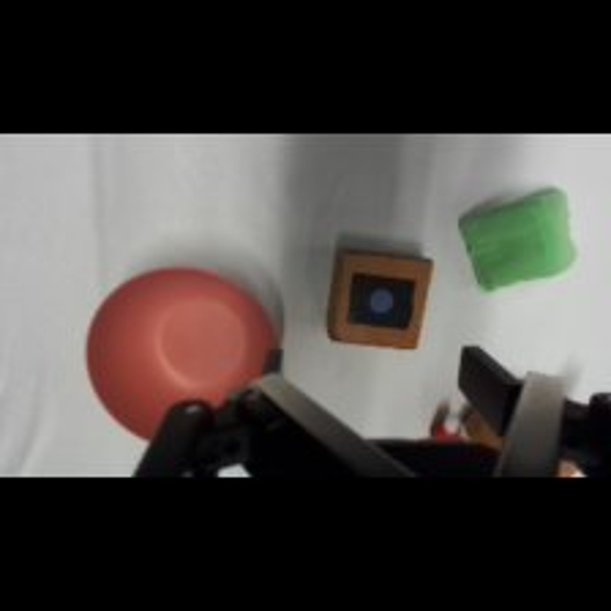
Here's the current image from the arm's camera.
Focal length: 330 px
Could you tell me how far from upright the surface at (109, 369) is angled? Around 21°.
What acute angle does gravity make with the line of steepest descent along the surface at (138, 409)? Around 18°.
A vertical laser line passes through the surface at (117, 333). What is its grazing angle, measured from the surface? Around 26°.
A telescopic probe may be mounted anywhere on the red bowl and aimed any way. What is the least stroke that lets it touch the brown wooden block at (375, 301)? Around 5cm.
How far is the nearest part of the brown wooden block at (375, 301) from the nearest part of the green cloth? Around 5cm.
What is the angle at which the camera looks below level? Around 79°.
